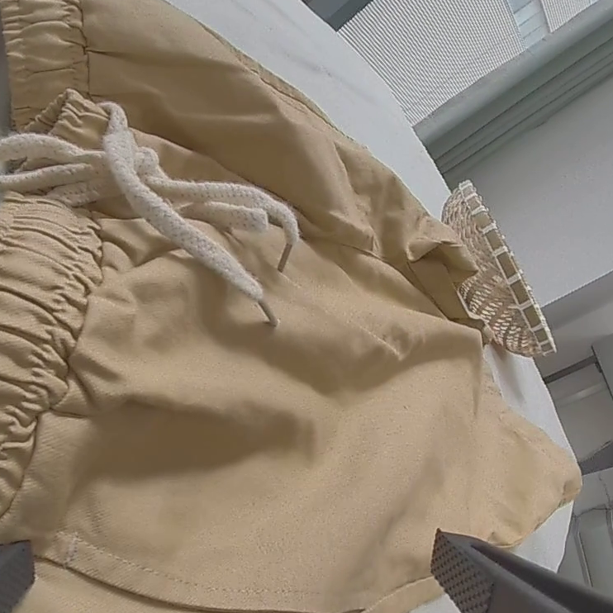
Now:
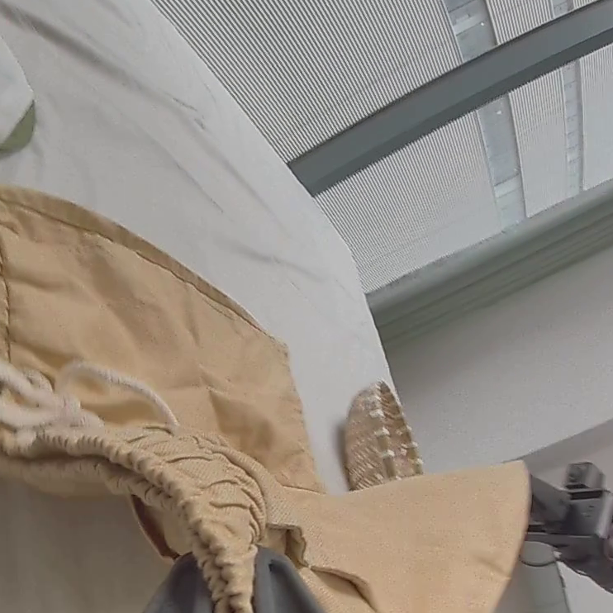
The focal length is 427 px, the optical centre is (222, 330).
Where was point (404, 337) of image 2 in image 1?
[457, 171]
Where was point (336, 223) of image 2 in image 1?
[361, 55]
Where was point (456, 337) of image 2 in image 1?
[512, 162]
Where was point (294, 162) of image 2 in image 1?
[303, 0]
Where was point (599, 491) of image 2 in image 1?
moved
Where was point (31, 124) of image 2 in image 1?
out of view
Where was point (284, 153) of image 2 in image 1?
out of view
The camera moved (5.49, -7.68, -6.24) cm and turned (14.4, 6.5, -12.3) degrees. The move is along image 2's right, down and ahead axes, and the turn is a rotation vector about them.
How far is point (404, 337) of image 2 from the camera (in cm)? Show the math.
Match in image 1: (457, 171)
Lens distortion: too large to triangulate
Depth by eye ≈ 208.3 cm
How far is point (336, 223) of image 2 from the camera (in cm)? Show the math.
Match in image 1: (361, 55)
Lens distortion: too large to triangulate
Depth by eye ≈ 163.7 cm
